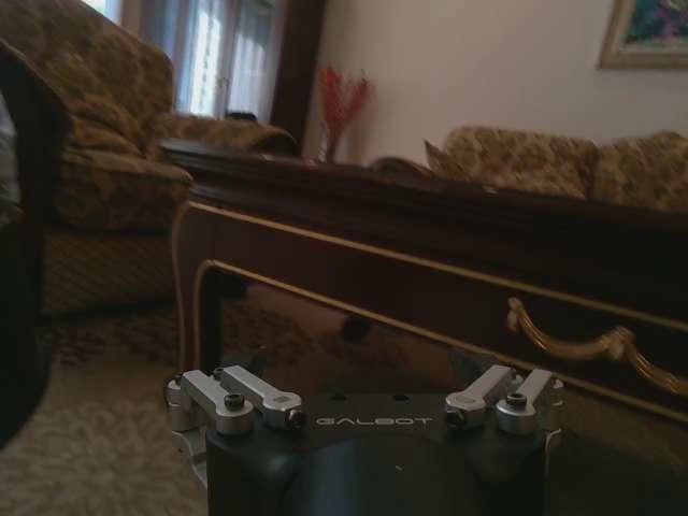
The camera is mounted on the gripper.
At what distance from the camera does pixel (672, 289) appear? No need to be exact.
About 39 cm
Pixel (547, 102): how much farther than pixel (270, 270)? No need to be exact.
About 160 cm
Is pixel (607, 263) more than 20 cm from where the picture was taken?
Yes
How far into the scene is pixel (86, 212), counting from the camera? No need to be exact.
About 95 cm
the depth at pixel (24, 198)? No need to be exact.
About 86 cm
